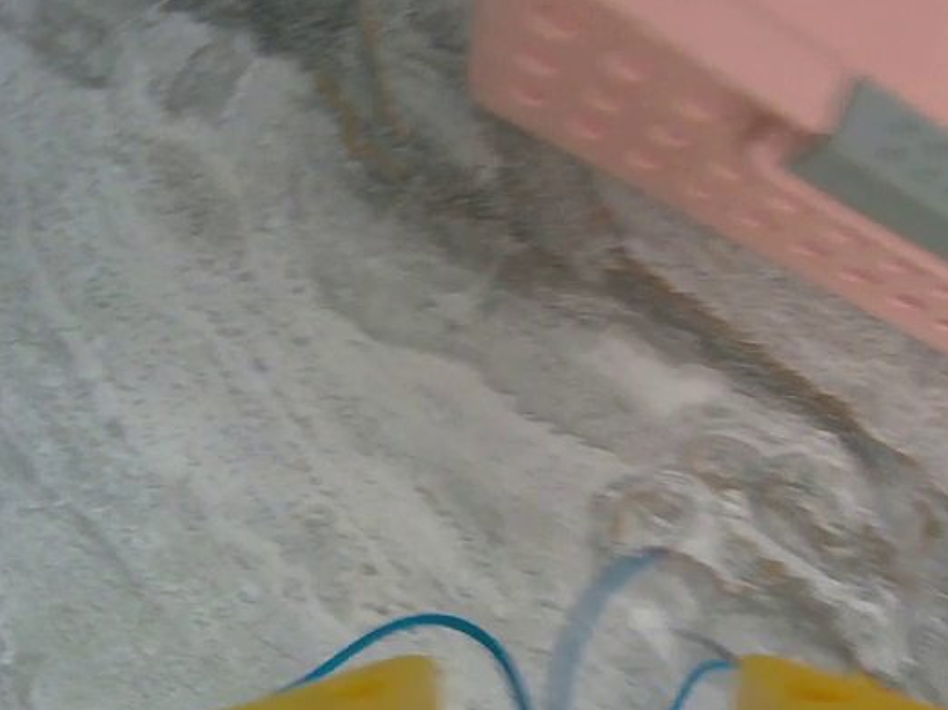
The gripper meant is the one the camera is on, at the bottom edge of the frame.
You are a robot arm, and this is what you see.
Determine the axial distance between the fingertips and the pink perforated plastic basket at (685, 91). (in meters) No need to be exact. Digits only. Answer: 0.06
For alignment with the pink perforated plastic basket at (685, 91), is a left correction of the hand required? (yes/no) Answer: no
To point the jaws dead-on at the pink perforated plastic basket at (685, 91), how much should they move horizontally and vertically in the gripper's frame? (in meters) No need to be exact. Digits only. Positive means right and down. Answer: 0.02, -0.07
